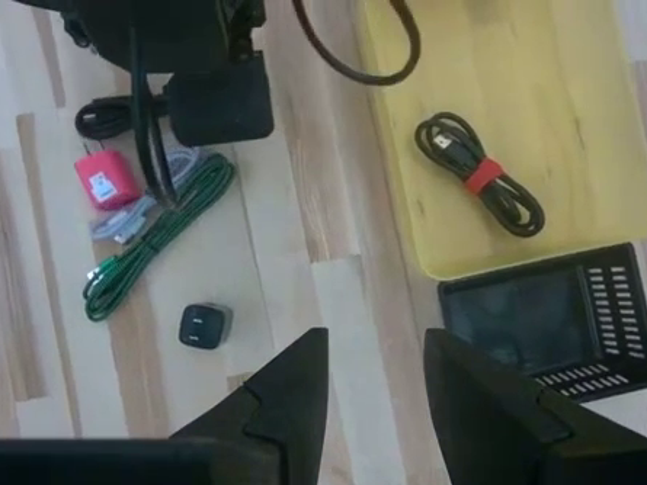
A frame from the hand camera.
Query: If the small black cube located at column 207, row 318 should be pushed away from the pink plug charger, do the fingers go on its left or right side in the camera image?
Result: left
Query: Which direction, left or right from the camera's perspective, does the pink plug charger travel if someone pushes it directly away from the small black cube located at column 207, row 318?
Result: left
